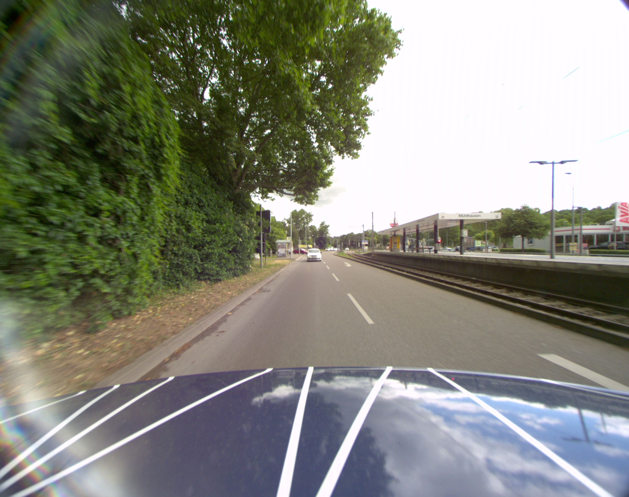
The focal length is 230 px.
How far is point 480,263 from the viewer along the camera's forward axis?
36.1 feet

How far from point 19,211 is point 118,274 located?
166 centimetres

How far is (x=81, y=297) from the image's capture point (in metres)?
3.48

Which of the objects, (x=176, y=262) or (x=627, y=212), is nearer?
(x=176, y=262)

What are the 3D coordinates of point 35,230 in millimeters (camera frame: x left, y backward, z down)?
(3222, -2645, -203)

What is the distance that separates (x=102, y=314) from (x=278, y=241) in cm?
3833

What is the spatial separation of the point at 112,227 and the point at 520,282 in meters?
13.3

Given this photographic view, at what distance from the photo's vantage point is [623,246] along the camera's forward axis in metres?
31.7

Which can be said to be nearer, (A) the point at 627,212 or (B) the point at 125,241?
(B) the point at 125,241

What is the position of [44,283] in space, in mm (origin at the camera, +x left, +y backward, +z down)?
(3245, -2740, 420)

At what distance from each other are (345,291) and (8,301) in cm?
789

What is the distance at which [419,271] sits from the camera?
16065 millimetres

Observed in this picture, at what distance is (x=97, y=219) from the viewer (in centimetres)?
331

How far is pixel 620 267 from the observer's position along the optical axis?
285 inches

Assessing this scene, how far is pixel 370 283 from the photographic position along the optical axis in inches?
413

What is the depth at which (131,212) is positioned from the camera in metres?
4.20

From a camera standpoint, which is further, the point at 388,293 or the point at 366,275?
the point at 366,275

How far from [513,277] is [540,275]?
3.88 ft

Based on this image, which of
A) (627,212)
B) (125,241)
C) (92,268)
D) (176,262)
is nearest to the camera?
(92,268)

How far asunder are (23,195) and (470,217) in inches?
733

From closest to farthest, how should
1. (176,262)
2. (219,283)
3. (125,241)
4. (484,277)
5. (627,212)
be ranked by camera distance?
(125,241) < (176,262) < (219,283) < (484,277) < (627,212)

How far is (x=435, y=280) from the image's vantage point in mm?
10825

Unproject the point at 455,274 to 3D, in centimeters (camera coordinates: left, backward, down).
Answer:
(-848, -1405, 156)
